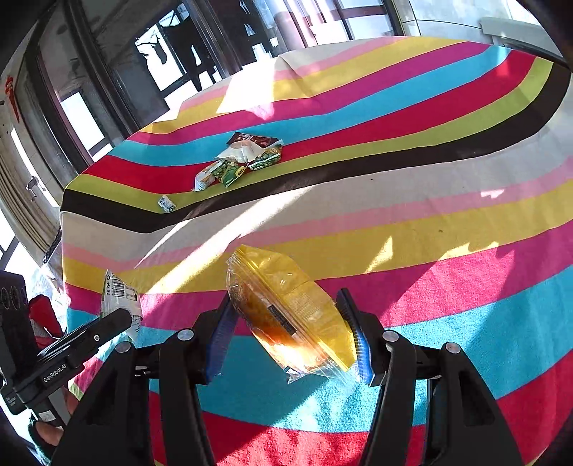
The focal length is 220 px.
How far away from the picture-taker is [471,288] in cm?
10.9

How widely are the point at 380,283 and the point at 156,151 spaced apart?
1.645 ft

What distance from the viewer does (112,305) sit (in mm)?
137

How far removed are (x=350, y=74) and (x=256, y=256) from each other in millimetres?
412

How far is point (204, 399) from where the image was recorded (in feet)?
0.402

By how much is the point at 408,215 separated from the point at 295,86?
0.343m

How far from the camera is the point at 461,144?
20.4 cm

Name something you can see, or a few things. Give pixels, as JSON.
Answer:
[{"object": "yellow see-through packet", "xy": [290, 312]}]

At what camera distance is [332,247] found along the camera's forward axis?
0.181 meters

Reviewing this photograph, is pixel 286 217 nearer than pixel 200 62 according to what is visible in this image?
Yes

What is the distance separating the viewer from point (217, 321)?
0.086 meters

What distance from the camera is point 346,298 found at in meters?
0.098

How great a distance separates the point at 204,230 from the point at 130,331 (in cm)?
15.8

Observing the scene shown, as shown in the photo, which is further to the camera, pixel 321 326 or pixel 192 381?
pixel 321 326

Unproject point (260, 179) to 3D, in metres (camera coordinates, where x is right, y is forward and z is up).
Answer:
(-0.040, 0.314, 0.087)

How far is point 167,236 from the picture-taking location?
308 millimetres

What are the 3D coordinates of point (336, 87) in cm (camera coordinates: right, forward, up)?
(9.3, 34.2, 28.7)

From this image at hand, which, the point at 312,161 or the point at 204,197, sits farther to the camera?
the point at 204,197
